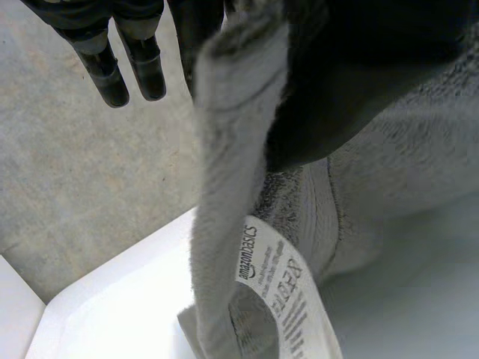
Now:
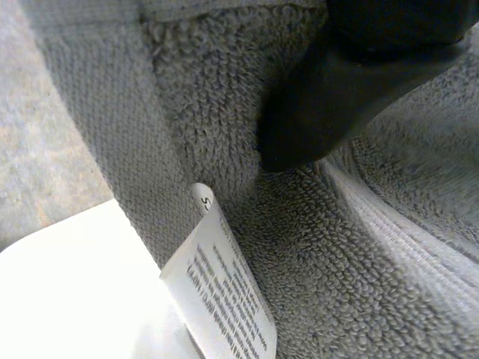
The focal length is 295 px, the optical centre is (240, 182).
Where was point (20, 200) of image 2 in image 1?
[58, 259]
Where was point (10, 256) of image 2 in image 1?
[56, 306]
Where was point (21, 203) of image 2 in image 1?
[59, 260]
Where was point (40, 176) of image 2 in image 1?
[71, 236]
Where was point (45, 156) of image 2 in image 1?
[73, 219]
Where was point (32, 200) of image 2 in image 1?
[67, 256]
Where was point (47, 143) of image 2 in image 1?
[74, 209]
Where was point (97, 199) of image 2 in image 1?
[119, 248]
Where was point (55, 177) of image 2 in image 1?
[83, 235]
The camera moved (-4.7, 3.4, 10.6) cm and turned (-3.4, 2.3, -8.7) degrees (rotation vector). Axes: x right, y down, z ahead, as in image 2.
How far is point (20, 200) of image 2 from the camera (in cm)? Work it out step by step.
In image 1: (58, 259)
Lens distortion: small
Corrected for the turn = (58, 259) rotated by (3.4, -2.3, 8.7) degrees = (35, 213)
Parallax in x = 35 - 20 = 15 px
Pixels from centre = 35 - 240 = -205 px
Depth = (focal length * move right - pixels from centre * move ahead) / parallax = (295 * (-4.7) - (-205) * 10.6) / 15 = (-1386.5 - (-2173)) / 15 = 786.5 / 15 = 52.4 cm
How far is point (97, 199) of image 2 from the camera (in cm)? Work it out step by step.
In image 1: (119, 248)
Lens distortion: small
Corrected for the turn = (119, 248) rotated by (3.4, -2.3, 8.7) degrees = (99, 211)
Parallax in y = 211 - 199 = 12 px
Pixels from centre = 211 - 182 = 29 px
Depth = (focal length * move down - pixels from centre * move ahead) / parallax = (295 * 3.4 - 29 * 10.6) / 12 = (1003 - 307.4) / 12 = 695.6 / 12 = 58.0 cm
